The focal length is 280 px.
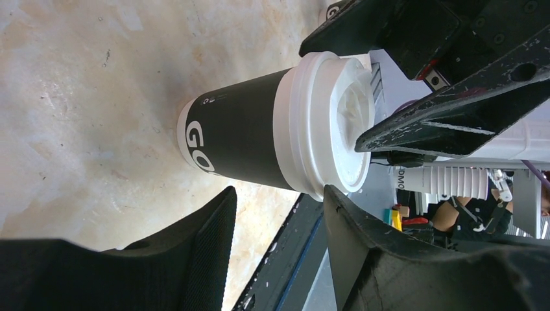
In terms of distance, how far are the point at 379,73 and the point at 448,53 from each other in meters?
0.586

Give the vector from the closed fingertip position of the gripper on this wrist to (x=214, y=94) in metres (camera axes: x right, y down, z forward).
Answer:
(-0.045, -0.061, 0.042)

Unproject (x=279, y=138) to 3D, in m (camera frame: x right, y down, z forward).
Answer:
(0.000, -0.009, 0.145)

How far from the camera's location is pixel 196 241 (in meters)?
0.078

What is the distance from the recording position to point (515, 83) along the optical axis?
0.125m

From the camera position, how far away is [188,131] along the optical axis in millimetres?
196

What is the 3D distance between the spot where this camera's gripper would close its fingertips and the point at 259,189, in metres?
0.149

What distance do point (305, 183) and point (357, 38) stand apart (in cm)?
11.7

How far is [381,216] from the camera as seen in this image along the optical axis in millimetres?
749

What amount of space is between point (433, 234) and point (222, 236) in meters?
0.971

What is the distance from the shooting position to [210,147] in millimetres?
185

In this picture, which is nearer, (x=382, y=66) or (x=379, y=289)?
(x=379, y=289)

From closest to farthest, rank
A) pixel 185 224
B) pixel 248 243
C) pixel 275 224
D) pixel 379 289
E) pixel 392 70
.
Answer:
pixel 379 289 → pixel 185 224 → pixel 248 243 → pixel 275 224 → pixel 392 70

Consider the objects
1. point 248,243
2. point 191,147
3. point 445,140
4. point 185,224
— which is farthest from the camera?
point 248,243

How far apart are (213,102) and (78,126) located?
0.077 m

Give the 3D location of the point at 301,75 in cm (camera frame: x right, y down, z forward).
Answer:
(1.1, -4.0, 13.8)

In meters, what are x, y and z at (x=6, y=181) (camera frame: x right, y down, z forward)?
(-0.125, 0.012, 0.127)

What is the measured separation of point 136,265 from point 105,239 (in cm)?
14.6

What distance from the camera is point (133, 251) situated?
6.4cm

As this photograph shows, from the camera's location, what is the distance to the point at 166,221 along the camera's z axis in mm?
200

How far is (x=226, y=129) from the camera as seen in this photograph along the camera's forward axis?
171 mm

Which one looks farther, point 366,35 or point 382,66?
point 382,66

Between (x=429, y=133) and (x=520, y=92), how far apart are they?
0.046 meters

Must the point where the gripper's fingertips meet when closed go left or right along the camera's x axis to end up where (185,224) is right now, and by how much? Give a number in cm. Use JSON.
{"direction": "left", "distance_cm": 3.1}

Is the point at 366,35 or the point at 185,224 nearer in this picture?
the point at 185,224

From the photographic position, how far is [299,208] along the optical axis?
0.367 m

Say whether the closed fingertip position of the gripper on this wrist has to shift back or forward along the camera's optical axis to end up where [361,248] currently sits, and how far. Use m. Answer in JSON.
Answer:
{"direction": "back", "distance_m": 0.071}
